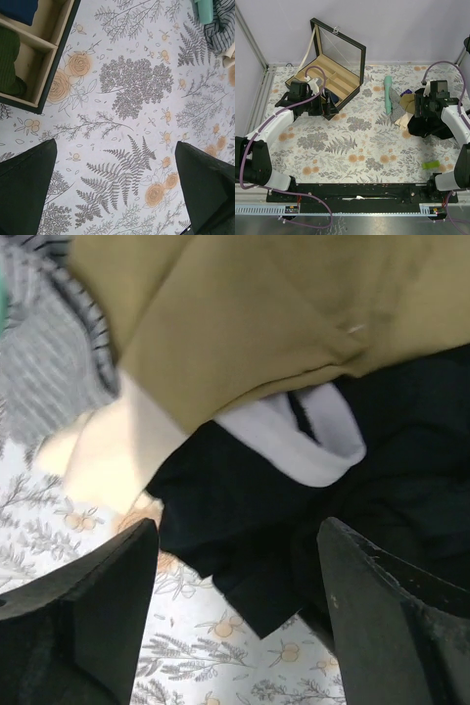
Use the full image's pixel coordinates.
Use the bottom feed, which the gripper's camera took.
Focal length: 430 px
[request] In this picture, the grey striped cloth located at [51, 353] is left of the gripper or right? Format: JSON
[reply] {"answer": "left"}
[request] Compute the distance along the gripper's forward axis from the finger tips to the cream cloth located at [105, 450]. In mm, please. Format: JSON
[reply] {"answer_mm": 56}
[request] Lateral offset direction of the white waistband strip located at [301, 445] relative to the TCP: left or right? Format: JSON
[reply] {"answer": "right"}
